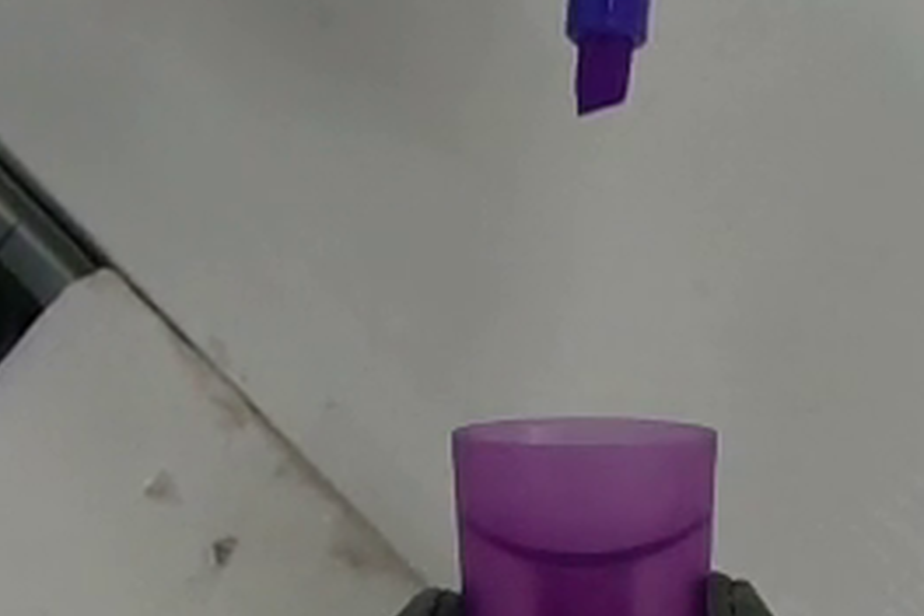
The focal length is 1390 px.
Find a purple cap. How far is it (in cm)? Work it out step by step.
Location: (582, 512)
Edge pixels: (463, 574), (705, 574)
Apparent span = 705 - 463 = 242 px
Physical span: about 2.5 cm
Distance = focal length * physical span / apparent span = 1390 * 2.5 / 242 = 14.4 cm
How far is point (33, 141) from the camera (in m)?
0.311
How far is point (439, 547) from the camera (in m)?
0.290
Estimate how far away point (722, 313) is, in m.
0.282
